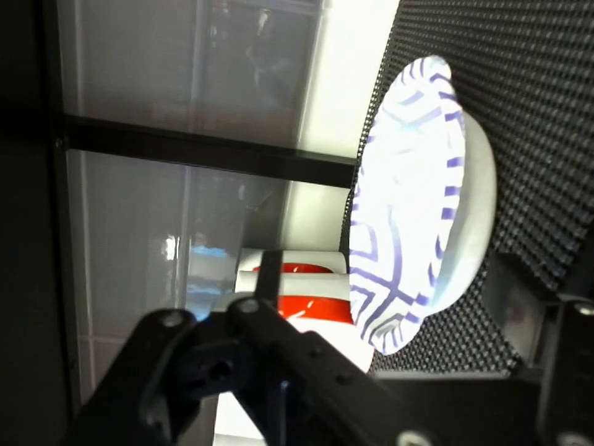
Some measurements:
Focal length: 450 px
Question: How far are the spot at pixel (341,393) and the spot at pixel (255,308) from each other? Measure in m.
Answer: 0.043m

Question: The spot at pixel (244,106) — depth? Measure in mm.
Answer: 426mm

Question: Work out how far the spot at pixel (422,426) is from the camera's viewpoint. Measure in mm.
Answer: 72mm

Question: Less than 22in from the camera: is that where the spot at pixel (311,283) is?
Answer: yes

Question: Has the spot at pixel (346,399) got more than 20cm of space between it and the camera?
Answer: no

